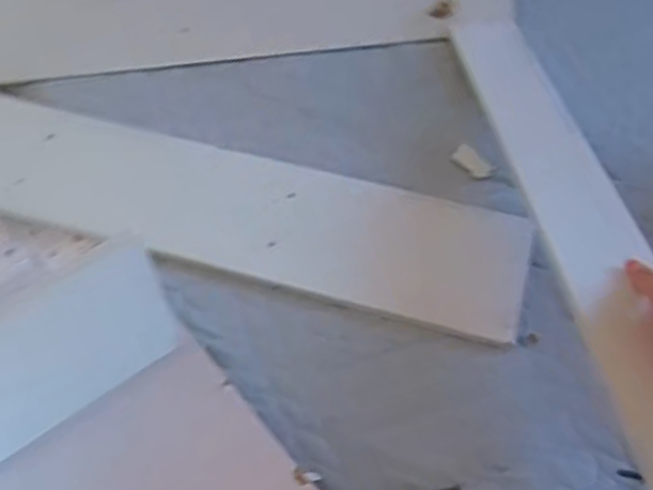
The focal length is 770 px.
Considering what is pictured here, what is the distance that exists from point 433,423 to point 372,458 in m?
0.060

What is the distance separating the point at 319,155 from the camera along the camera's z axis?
84.3cm

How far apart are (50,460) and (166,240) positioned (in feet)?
0.781

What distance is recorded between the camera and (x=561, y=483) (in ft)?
2.066

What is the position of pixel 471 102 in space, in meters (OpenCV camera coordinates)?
(0.155, -0.153, 0.836)

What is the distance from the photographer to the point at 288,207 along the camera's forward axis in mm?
764

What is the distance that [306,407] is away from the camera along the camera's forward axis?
0.665 meters

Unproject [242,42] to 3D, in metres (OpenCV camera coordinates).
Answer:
(-0.101, -0.241, 0.909)

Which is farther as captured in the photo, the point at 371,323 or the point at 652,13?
the point at 652,13

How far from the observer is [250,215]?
76.3cm

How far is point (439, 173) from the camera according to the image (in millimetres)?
818

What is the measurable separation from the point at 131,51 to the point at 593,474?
2.149ft

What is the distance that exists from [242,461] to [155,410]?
0.093 metres

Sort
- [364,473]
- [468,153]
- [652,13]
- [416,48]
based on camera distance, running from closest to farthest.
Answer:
[364,473] → [468,153] → [416,48] → [652,13]

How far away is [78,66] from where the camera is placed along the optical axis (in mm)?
889

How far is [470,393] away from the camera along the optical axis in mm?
665

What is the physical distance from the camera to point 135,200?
0.764m

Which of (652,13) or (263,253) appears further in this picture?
(652,13)

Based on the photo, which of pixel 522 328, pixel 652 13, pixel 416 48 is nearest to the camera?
pixel 522 328

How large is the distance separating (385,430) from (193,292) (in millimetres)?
214

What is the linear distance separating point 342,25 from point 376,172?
0.670 feet

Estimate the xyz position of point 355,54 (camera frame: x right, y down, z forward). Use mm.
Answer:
(34, -226, 915)

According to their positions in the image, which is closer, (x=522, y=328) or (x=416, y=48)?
(x=522, y=328)
